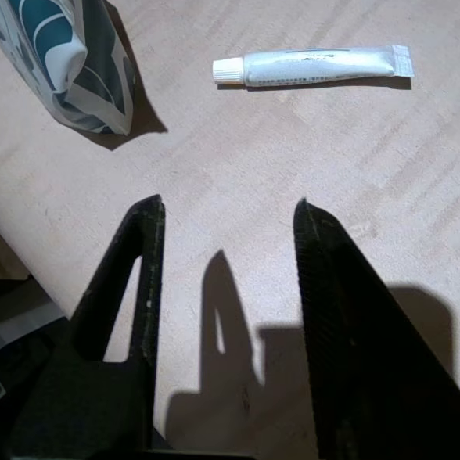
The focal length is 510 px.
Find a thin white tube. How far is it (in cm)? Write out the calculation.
Position in the image: (310, 66)
Edge pixels: (212, 73), (412, 61)
Size in pixels = √((412 - 212)² + (73 - 61)²) = 200 px
Physical size ≈ 7.6 cm
Depth = focal length × physical size / size in pixels = 510 × 7.6 / 200 = 19.4 cm
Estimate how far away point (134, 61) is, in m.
0.22
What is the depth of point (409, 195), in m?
0.19
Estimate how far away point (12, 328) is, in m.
0.79
